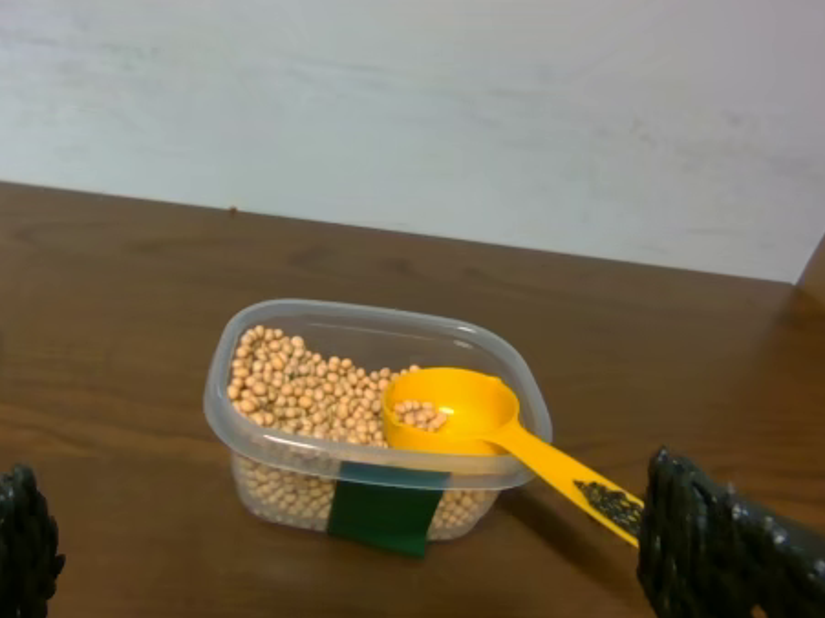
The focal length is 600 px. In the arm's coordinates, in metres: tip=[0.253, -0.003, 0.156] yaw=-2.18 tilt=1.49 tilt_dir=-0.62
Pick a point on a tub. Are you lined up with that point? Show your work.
Tub: at (302, 468)
Where the gripper would land if it went straight down: below the image
Offset right in the image ≈ 0.000 m
Offset up in the image ≈ 0.113 m
Image right, in the arm's axes = (cos(yaw), sin(yaw)) = (cos(-2.18), sin(-2.18)) = (-0.572, -0.820)
Image up, in the arm's axes = (-sin(yaw), cos(yaw)) = (0.820, -0.572)
Move = offset right * image right + offset up * image up = 0.000 * (-0.572, -0.820) + 0.113 * (0.820, -0.572) = (0.093, -0.065) m
Goal = tip + move = (0.253, -0.003) + (0.093, -0.065) = (0.346, -0.068) m
Distance to move = sqrt(0.093^2 + (-0.065)^2) = 0.113 m
Lined up (within 0.02 m)? 0.113 >= 0.02, so no
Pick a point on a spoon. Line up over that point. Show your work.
Spoon: at (456, 414)
Where the gripper would land if it went straight down: below the image
Offset right in the image ≈ 0.079 m
Offset up in the image ≈ 0.178 m
Image right, in the arm's axes = (cos(yaw), sin(yaw)) = (cos(-2.18), sin(-2.18)) = (-0.572, -0.820)
Image up, in the arm's axes = (-sin(yaw), cos(yaw)) = (0.820, -0.572)
Move = offset right * image right + offset up * image up = 0.079 * (-0.572, -0.820) + 0.178 * (0.820, -0.572) = (0.101, -0.167) m
Goal = tip + move = (0.253, -0.003) + (0.101, -0.167) = (0.354, -0.170) m
Distance to move = sqrt(0.101^2 + (-0.167)^2) = 0.195 m
Lined up to begin with (within 0.02 m)? 0.195 >= 0.02, so no
